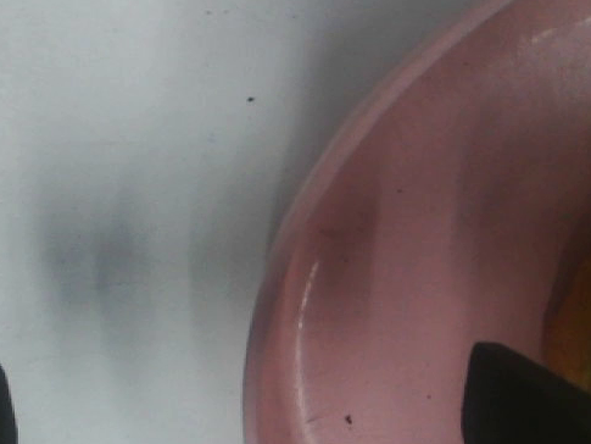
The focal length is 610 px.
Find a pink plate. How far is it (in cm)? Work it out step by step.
Pixel: (385, 337)
Edges: (287, 214), (565, 295)
Apparent size = √((565 - 287)² + (295 - 214)²) = 290 px
True size ≈ 7.6 cm
Depth = focal length · true size / apparent size = 610 · 7.6 / 290 = 16.0 cm
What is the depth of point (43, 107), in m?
0.136
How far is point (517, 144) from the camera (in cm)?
14.7
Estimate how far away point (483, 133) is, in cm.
14.6
